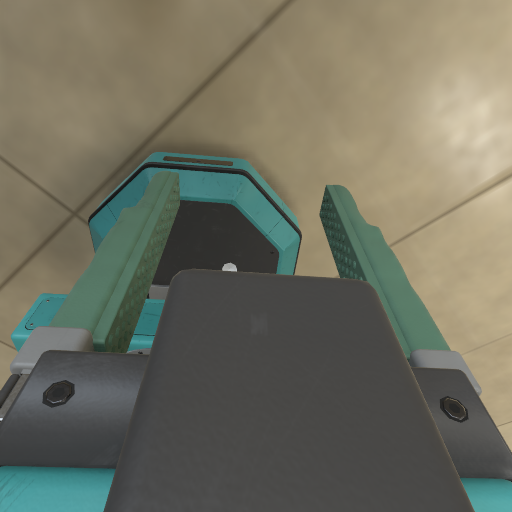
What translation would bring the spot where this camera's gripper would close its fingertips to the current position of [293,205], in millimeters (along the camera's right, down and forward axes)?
(95, -95, 683)

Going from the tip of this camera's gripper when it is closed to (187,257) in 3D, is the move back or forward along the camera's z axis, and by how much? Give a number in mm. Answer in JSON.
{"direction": "forward", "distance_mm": 573}

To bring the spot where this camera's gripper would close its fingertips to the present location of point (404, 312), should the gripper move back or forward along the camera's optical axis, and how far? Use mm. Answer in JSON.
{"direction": "back", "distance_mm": 72}

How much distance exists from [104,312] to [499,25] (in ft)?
2.81

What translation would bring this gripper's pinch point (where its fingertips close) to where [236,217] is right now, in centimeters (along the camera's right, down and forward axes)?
(-3.7, -4.7, 51.6)

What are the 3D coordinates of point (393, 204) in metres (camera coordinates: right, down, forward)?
(0.342, -0.128, 0.851)

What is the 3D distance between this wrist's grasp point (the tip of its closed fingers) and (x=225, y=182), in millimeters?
514

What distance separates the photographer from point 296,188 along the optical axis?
0.82 meters

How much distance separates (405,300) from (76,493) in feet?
0.28

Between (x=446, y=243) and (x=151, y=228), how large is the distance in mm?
976

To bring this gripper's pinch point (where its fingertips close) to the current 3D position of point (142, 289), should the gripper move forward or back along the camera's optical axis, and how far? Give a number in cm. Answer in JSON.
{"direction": "back", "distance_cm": 5.8}

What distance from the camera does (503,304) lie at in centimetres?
106.4

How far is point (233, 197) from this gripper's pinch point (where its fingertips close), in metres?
0.51

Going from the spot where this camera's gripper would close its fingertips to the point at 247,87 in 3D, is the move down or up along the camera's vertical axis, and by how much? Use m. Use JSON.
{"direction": "up", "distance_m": 0.310}

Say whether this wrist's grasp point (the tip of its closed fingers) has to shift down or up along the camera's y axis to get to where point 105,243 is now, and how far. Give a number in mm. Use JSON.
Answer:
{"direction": "down", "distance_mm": 26}

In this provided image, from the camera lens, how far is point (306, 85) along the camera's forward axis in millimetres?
689

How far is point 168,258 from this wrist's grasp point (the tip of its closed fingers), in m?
0.60

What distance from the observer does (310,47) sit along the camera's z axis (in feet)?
2.13

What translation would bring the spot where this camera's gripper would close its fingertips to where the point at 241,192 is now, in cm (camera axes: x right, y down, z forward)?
(-2.6, -9.4, 50.2)

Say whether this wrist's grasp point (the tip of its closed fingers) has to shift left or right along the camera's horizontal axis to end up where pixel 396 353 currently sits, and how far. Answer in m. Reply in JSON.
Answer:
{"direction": "right", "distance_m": 0.019}
